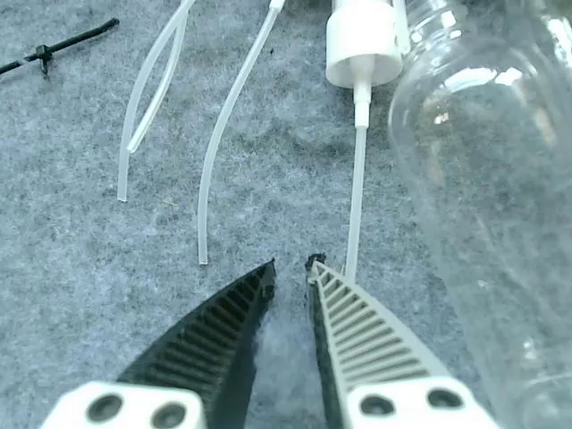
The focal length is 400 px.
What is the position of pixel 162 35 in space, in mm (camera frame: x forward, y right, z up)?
(153, -47, 67)

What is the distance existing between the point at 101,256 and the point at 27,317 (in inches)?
1.64

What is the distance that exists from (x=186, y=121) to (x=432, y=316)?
0.354 feet

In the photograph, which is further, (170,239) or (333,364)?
(170,239)

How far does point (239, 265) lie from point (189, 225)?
2.4 cm

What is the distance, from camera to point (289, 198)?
0.453ft

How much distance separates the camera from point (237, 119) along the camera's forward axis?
143 millimetres

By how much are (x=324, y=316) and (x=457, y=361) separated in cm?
4.9

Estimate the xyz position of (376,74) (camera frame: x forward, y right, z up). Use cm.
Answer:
(11.9, 2.7, 4.1)

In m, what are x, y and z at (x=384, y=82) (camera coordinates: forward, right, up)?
(0.124, 0.030, 0.040)

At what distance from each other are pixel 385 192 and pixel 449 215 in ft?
0.068

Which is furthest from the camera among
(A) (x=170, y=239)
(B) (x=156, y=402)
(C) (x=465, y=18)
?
(A) (x=170, y=239)

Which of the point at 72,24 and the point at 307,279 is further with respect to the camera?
the point at 72,24

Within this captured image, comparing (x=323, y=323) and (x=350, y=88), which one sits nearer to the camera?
(x=323, y=323)

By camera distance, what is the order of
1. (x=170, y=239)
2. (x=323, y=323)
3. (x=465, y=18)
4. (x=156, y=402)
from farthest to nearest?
(x=170, y=239) > (x=465, y=18) > (x=323, y=323) > (x=156, y=402)

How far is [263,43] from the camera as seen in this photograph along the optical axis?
0.143 m

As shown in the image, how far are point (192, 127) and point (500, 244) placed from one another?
0.110 m

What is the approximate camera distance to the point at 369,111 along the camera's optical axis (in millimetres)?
133

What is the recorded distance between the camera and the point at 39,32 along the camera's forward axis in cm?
16.7

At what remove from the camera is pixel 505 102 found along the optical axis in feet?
0.366

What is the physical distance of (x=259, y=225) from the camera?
14.0cm

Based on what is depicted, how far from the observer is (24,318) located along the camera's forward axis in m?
0.161

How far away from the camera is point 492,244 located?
0.123 metres
